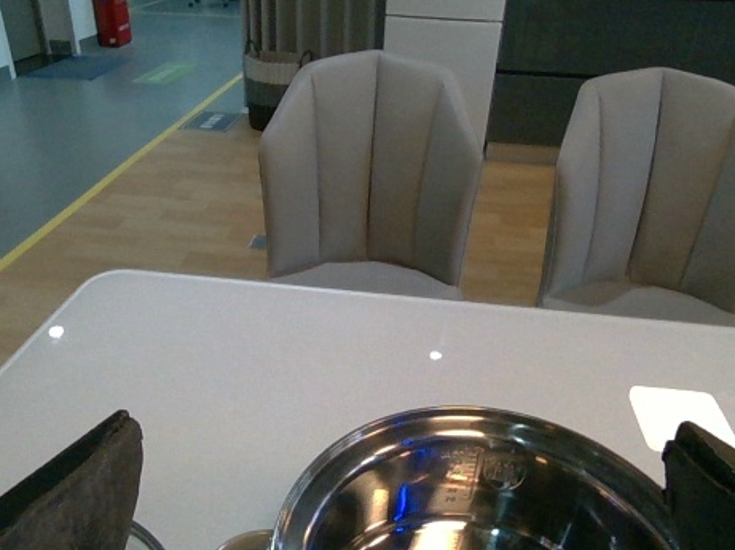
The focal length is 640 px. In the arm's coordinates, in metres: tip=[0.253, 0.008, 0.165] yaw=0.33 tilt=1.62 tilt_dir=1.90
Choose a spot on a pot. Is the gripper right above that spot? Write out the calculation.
Pot: pixel (455, 541)
Going straight down, the gripper lands: below the picture
Error right in the picture ≈ 0.077 m
Error up in the picture ≈ 0.224 m
Picture right, in the arm's axes = (cos(yaw), sin(yaw)) = (cos(0.33), sin(0.33)) = (0.946, 0.324)
Picture up, in the arm's axes = (-sin(yaw), cos(yaw)) = (-0.324, 0.946)
Move = error right × picture right + error up × picture up = 0.077 × (0.946, 0.324) + 0.224 × (-0.324, 0.946) = (0.000, 0.237) m
Target = tip + move = (0.253, 0.008) + (0.000, 0.237) = (0.253, 0.245) m
Distance to move = √(0.000² + 0.237²) = 0.237 m
Lined up (within 0.02 m)? 0.237 ≥ 0.02, so no
